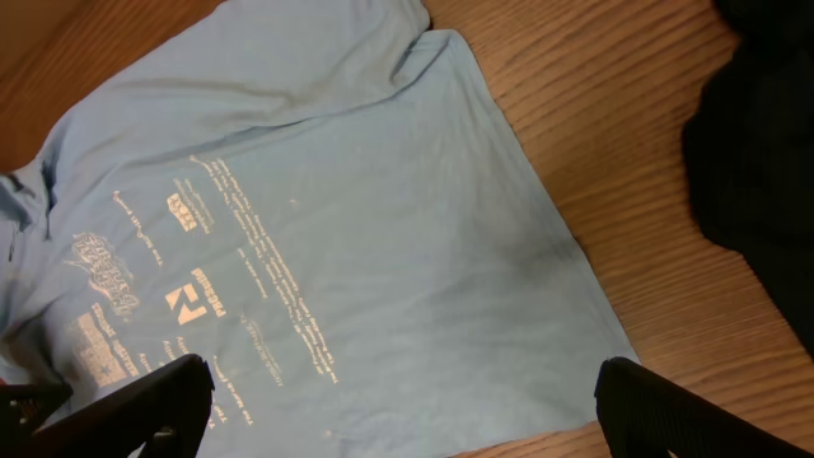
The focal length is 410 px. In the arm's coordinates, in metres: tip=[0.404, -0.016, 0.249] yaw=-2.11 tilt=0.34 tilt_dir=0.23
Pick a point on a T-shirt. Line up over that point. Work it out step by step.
T-shirt: at (281, 216)
Where the gripper would land: (481, 214)
Error right in the image ≈ -0.186 m
Error up in the image ≈ -0.010 m
Image right, in the arm's axes = (cos(yaw), sin(yaw)) = (cos(-2.11), sin(-2.11)) = (-0.513, -0.858)
Image up, in the arm's axes = (-sin(yaw), cos(yaw)) = (0.858, -0.513)
Move = error right · image right + error up · image up = -0.186 · (-0.513, -0.858) + (-0.010) · (0.858, -0.513) = (0.087, 0.165) m
Goal = tip + move = (0.404, -0.016) + (0.087, 0.165) = (0.491, 0.149) m
Length of the move = √(0.087² + 0.165²) = 0.187 m
Lined up to begin with (within 0.02 m)? 0.187 ≥ 0.02, so no
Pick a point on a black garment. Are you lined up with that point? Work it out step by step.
Black garment: at (751, 129)
Where the gripper would land: (481, 214)
Error right in the image ≈ 0.154 m
Error up in the image ≈ 0.064 m
Image right, in the arm's axes = (cos(yaw), sin(yaw)) = (cos(-2.11), sin(-2.11)) = (-0.513, -0.858)
Image up, in the arm's axes = (-sin(yaw), cos(yaw)) = (0.858, -0.513)
Move = error right · image right + error up · image up = 0.154 · (-0.513, -0.858) + 0.064 · (0.858, -0.513) = (-0.024, -0.165) m
Goal = tip + move = (0.404, -0.016) + (-0.024, -0.165) = (0.380, -0.181) m
Length of the move = √((-0.024)² + (-0.165)²) = 0.167 m
Lined up (within 0.02 m)? 0.167 ≥ 0.02, so no
